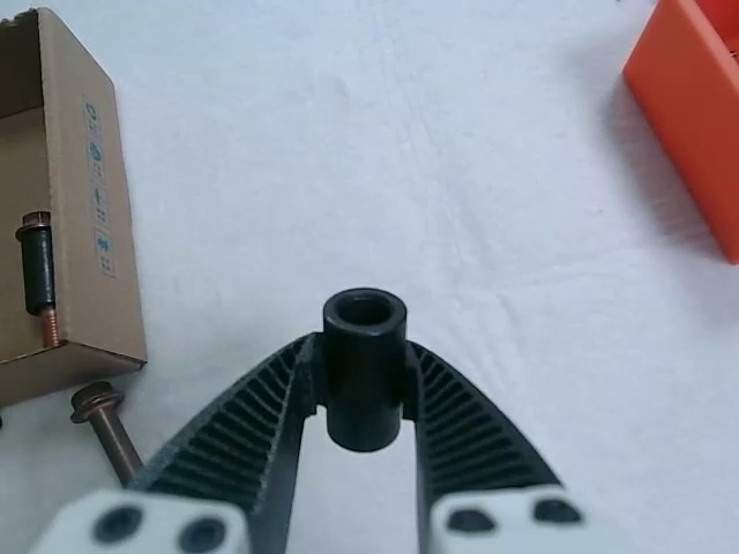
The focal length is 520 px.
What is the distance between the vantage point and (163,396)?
21.9 cm

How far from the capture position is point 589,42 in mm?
246

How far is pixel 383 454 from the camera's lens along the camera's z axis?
0.202 metres

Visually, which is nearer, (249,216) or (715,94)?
(715,94)

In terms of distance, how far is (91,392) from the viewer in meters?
0.211

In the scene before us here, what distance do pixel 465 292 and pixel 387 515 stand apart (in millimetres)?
92

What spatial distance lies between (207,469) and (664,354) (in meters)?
0.180

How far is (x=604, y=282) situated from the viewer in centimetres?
21.3

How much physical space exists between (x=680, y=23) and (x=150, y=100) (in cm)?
23.9

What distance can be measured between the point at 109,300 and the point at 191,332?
0.035 m

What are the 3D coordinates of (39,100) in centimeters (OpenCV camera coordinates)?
(-17.5, -9.1, 26.7)

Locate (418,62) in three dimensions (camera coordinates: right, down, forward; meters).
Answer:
(0.019, -0.105, 0.254)

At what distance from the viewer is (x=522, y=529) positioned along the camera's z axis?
0.230 feet

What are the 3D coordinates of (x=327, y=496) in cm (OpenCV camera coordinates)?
(-2.0, 8.4, 20.0)

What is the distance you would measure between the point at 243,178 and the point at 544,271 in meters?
0.143

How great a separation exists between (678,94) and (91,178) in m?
0.240

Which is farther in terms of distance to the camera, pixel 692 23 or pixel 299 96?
pixel 299 96

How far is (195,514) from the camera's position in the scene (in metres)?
0.072

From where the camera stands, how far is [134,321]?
22.1 centimetres

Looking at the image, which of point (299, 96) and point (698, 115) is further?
point (299, 96)

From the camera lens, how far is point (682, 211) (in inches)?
8.58
